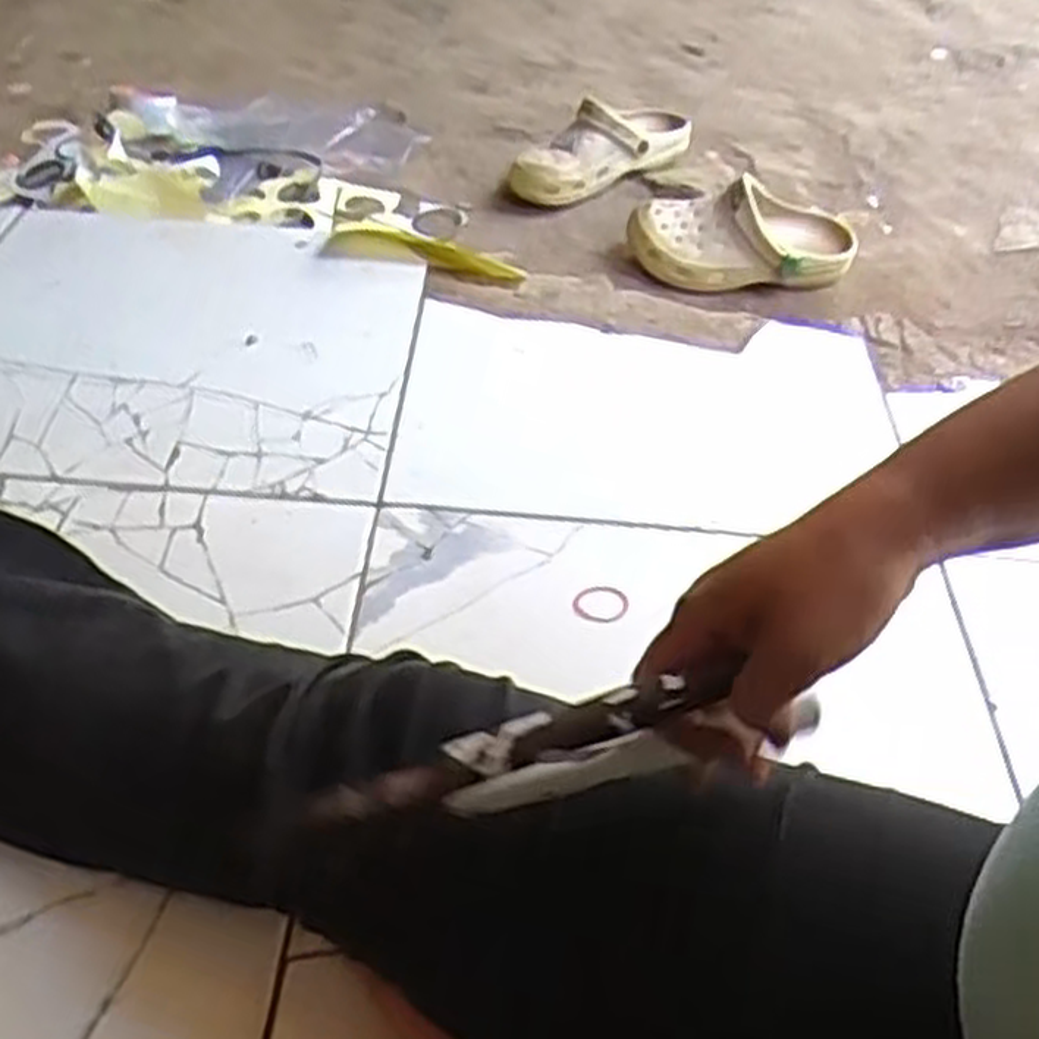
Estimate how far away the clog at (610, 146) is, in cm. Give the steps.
Edge pixels: (511, 195), (690, 119)
Physical size parallel to the image plane ≈ 22.8 cm
Size in pixels = √((690 − 511)² + (195 − 119)²) = 194 px
Focal length ≈ 1100 px
Distance = focal length × physical size / size in pixels = 1100 × 22.8 / 194 = 129.3 cm
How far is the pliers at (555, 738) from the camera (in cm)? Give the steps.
Edge pixels: (314, 813), (727, 695)
Physical size parallel to the image plane ≈ 14.9 cm
Size in pixels = √((727 − 314)² + (813 − 695)²) = 430 px
Distance = focal length × physical size / size in pixels = 1100 × 14.9 / 430 = 38.1 cm
